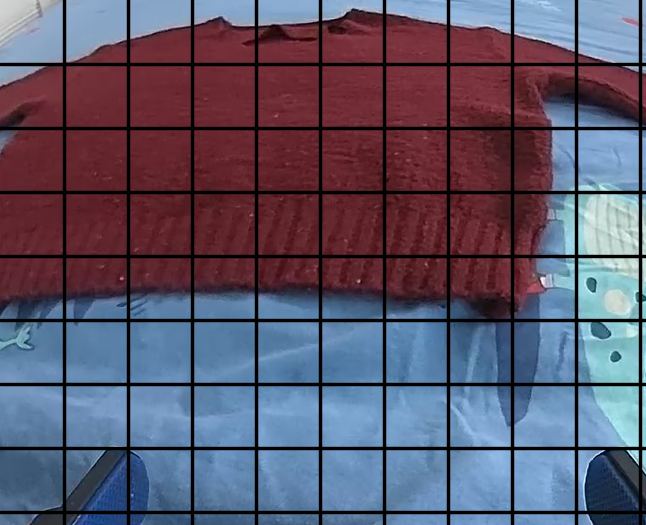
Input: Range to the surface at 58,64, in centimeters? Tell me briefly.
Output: It's 61.6 cm away.
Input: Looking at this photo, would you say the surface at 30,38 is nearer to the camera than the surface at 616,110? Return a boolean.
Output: False
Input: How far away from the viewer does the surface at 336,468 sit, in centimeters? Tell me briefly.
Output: I'd estimate 21.3 cm.
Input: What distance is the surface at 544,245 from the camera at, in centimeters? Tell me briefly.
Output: 31.4 cm, roughly.
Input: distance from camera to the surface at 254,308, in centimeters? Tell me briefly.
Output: I'd estimate 29.3 cm.
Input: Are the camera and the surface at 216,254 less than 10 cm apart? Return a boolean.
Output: False
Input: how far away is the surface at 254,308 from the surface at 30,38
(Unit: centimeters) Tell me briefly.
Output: I'd say 82.8 cm.
